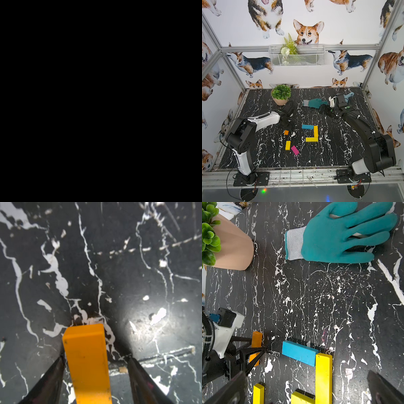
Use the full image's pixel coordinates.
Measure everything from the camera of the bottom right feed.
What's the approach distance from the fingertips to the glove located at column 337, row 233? 196mm
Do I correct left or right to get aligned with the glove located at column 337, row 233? Right
